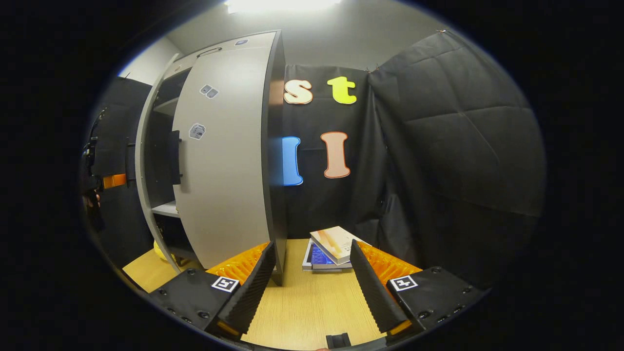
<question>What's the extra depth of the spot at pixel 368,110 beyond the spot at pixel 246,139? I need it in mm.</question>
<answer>651 millimetres</answer>
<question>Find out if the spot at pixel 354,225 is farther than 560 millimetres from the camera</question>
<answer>yes</answer>
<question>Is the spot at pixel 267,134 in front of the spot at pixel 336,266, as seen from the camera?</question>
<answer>yes</answer>
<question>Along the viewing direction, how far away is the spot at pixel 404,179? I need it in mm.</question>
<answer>788 millimetres</answer>
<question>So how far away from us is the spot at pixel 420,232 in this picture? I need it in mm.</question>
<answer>643 millimetres</answer>
